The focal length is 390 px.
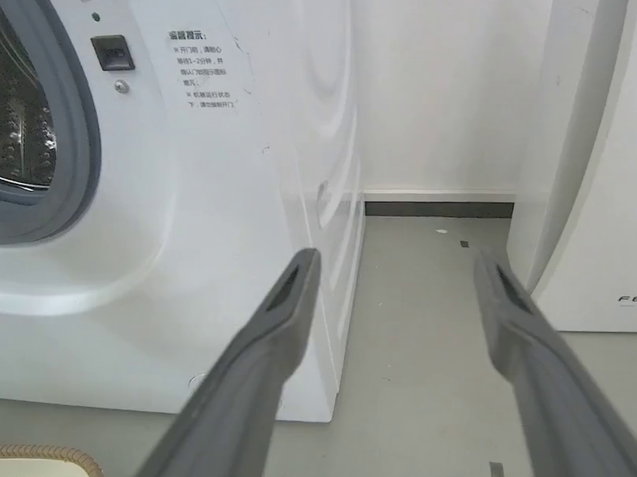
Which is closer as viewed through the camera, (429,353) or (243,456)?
(243,456)

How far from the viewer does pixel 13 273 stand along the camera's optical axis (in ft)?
1.51

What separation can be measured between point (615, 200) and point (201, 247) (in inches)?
17.52

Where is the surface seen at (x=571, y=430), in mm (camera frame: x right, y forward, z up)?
(42, 58, -32)

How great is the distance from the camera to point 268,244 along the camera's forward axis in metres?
0.33

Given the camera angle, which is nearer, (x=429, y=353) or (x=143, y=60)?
(x=143, y=60)

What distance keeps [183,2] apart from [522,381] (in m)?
0.26

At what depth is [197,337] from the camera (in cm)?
43.7

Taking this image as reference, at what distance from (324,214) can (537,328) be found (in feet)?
1.28

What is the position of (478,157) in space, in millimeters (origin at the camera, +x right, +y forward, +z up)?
(339, 782, 174)

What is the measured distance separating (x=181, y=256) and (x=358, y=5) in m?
0.56

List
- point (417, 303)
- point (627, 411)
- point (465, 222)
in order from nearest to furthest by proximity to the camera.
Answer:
point (627, 411)
point (417, 303)
point (465, 222)

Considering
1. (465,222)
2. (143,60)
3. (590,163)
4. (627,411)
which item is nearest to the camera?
(143,60)

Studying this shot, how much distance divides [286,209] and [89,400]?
0.46 m

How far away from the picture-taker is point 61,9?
27.2cm

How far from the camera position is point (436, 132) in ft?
2.54

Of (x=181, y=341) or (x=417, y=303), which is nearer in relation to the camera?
(x=181, y=341)

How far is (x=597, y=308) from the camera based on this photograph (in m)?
0.52

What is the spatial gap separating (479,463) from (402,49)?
68.1 centimetres

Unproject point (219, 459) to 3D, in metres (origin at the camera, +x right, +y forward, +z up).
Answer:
(-0.015, 0.063, -0.034)

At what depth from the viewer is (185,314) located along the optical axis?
414 mm

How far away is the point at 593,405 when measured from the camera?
0.06m

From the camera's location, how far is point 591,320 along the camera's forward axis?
539mm
